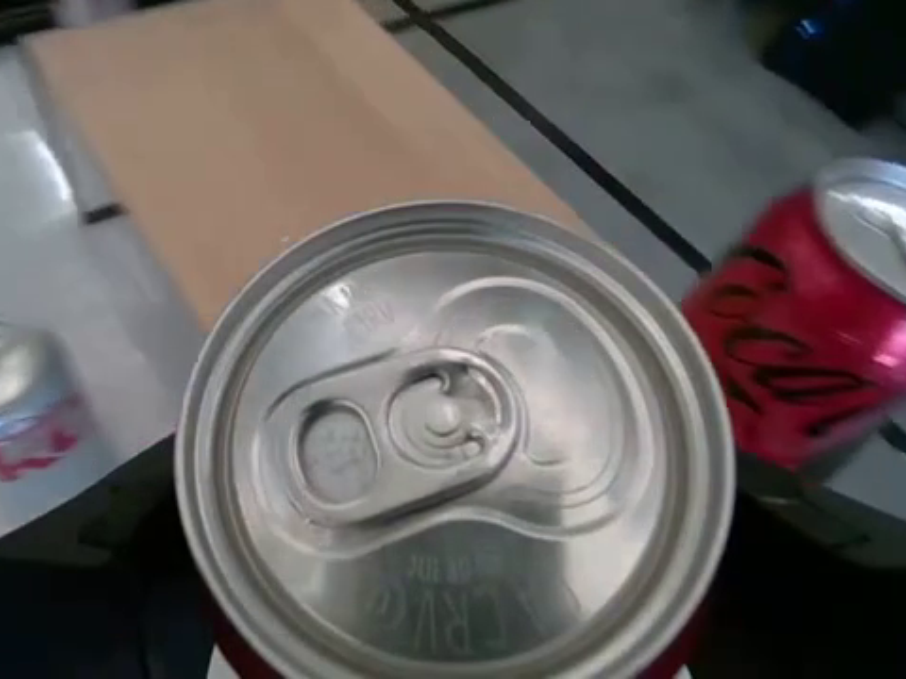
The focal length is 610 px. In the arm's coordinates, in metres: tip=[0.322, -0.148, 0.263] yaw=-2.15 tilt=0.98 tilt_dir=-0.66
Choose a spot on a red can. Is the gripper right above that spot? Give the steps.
Red can: pixel (835, 312)
Going straight down, the gripper lands at: (437, 442)
Offset right in the image ≈ 0.107 m
Offset up in the image ≈ 0.046 m
Image right, in the arm's axes = (cos(yaw), sin(yaw)) = (cos(-2.15), sin(-2.15)) = (-0.547, -0.837)
Image up, in the arm's axes = (-sin(yaw), cos(yaw)) = (0.837, -0.547)
Move = offset right × image right + offset up × image up = 0.107 × (-0.547, -0.837) + 0.046 × (0.837, -0.547) = (-0.020, -0.115) m
New position = tip + move = (0.322, -0.148) + (-0.020, -0.115) = (0.302, -0.263) m
Length of the move = √((-0.020)² + (-0.115)²) = 0.117 m
Lined up (within 0.02 m)? 0.117 ≥ 0.02, so no
